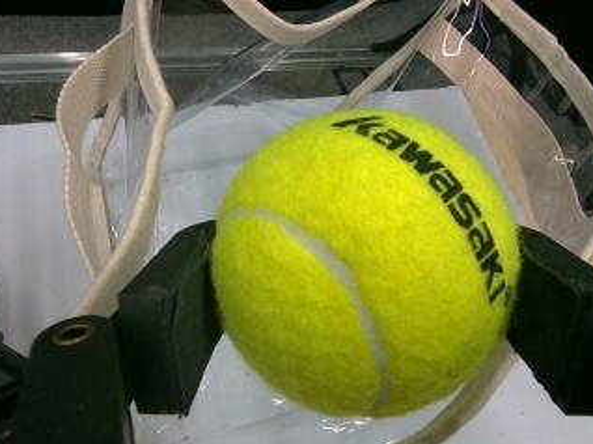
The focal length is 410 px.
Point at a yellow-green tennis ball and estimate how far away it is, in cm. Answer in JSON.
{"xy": [368, 256], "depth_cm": 6.6}
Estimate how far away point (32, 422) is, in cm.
4.8
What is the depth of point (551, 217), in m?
0.207
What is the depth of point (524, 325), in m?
0.083
